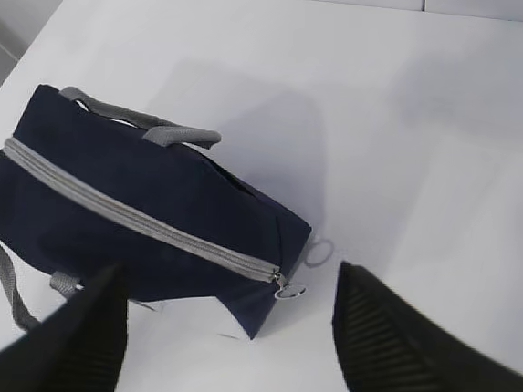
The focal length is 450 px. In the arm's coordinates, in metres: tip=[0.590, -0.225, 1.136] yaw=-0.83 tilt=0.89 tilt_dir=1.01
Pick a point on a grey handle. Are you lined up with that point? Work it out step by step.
Grey handle: pixel (164, 132)
Spot straight below the gripper: (339, 370)
Error right in the picture ~ -0.085 m
Error up in the picture ~ 0.147 m
Picture right, in the arm's axes = (cos(yaw), sin(yaw)) = (cos(-0.83), sin(-0.83)) = (0.675, -0.738)
Picture up, in the arm's axes = (-sin(yaw), cos(yaw)) = (0.738, 0.675)
Move = error right * picture right + error up * picture up = -0.085 * (0.675, -0.738) + 0.147 * (0.738, 0.675) = (0.051, 0.162) m
Target = tip + move = (0.590, -0.225) + (0.051, 0.162) = (0.641, -0.063) m
Distance to move = sqrt(0.051**2 + 0.162**2) = 0.170 m
Lined up (within 0.02 m)? 0.170 >= 0.02, so no
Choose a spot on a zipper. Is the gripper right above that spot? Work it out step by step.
Zipper: pixel (256, 269)
Spot straight below the gripper: (339, 370)
Error right in the picture ~ -0.043 m
Error up in the picture ~ 0.065 m
Picture right, in the arm's axes = (cos(yaw), sin(yaw)) = (cos(-0.83), sin(-0.83)) = (0.675, -0.738)
Picture up, in the arm's axes = (-sin(yaw), cos(yaw)) = (0.738, 0.675)
Move = error right * picture right + error up * picture up = -0.043 * (0.675, -0.738) + 0.065 * (0.738, 0.675) = (0.019, 0.076) m
Target = tip + move = (0.590, -0.225) + (0.019, 0.076) = (0.609, -0.149) m
Distance to move = sqrt(0.019**2 + 0.076**2) = 0.078 m
Lined up (within 0.02 m)? 0.078 >= 0.02, so no
